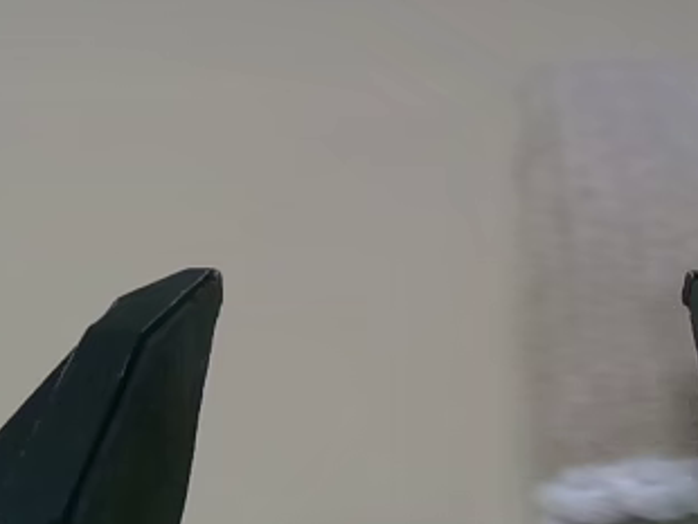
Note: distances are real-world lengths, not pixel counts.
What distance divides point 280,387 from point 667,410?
0.121 m

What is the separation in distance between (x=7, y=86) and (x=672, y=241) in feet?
1.129

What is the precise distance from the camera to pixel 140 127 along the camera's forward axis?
0.386 meters

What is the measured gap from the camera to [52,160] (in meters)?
0.361

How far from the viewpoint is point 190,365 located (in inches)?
4.30

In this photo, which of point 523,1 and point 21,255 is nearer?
point 21,255

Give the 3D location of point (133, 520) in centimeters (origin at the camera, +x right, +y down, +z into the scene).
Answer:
(-2.2, 2.6, 9.1)

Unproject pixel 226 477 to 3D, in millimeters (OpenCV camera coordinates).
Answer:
(-30, 53, 222)

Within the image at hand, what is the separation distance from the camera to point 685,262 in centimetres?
18.0

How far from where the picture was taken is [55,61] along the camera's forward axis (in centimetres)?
45.1

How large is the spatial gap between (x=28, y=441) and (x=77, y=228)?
246mm

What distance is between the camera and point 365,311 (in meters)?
0.276

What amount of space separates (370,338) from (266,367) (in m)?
0.032

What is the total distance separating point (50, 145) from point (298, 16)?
18.8cm

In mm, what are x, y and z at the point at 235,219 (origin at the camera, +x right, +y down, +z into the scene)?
(-41, -16, 322)

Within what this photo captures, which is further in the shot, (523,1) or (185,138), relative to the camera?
(523,1)

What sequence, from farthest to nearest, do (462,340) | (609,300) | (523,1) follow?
(523,1) > (462,340) > (609,300)

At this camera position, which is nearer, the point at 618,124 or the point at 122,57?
the point at 618,124

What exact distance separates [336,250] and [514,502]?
0.385 feet

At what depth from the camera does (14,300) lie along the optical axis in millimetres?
282

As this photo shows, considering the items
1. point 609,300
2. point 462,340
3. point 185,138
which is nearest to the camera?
point 609,300

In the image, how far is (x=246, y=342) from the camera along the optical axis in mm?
264

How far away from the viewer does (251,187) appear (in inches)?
13.43
